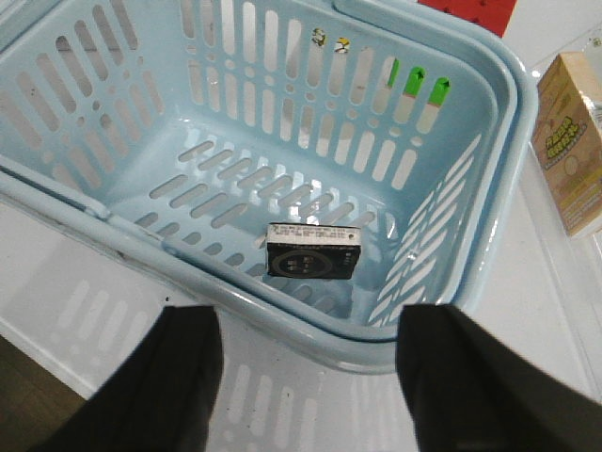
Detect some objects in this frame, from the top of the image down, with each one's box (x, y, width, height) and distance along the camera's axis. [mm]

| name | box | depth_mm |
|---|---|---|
| light blue plastic basket | [0, 0, 536, 372] | 458 |
| brown cardboard box | [532, 52, 70, 184] | 429 |

